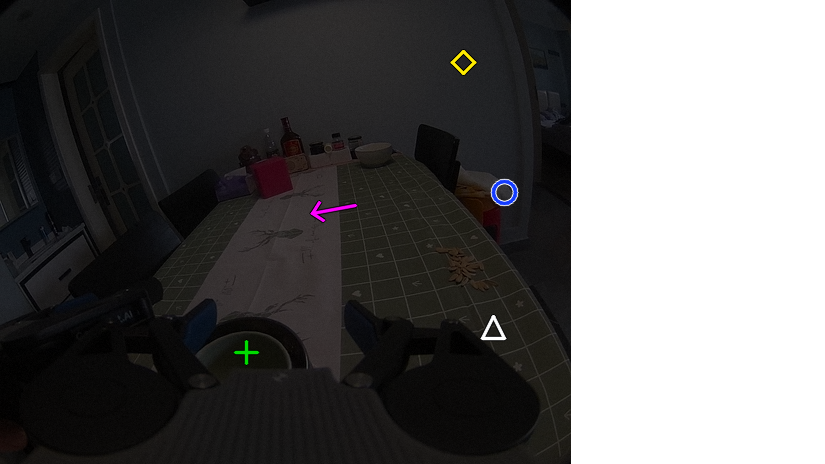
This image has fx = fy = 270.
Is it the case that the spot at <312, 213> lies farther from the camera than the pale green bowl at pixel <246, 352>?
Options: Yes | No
Yes
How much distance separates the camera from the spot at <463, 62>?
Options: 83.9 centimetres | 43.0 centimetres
83.9 centimetres
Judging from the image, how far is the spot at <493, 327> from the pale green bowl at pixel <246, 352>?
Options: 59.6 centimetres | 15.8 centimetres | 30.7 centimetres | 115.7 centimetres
30.7 centimetres
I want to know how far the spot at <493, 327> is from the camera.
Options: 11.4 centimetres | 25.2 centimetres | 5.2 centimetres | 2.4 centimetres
25.2 centimetres
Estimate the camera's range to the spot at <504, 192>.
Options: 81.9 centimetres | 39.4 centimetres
81.9 centimetres
